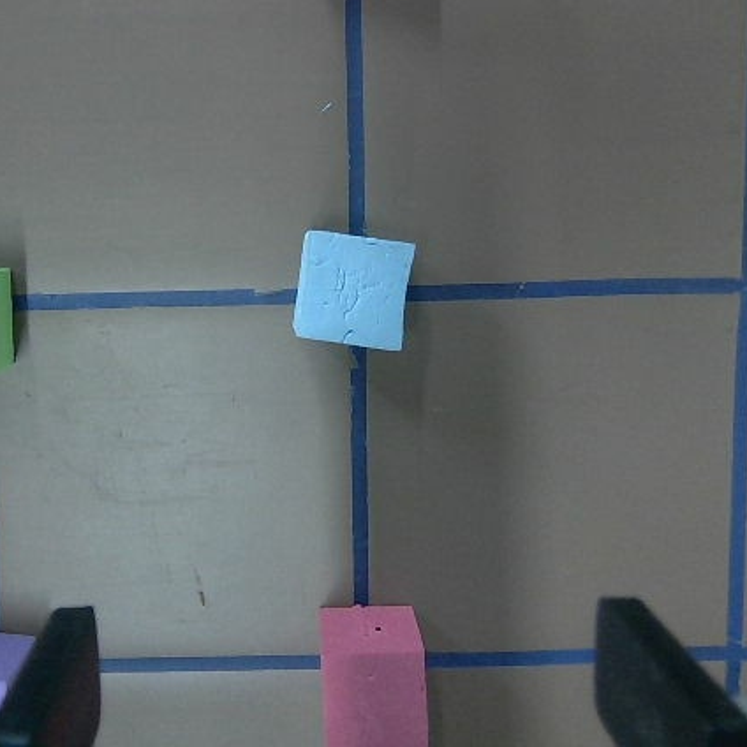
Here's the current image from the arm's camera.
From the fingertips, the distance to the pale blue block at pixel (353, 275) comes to 29.9 cm.
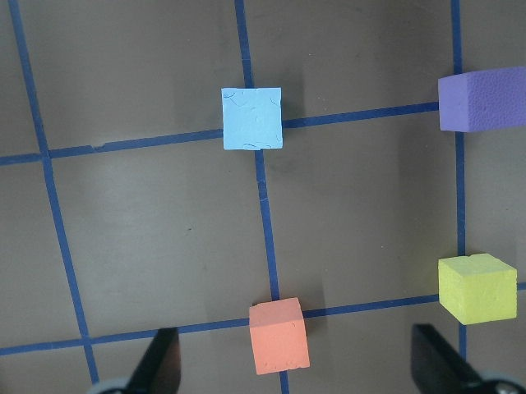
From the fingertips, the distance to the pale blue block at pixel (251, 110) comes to 26.3 cm.
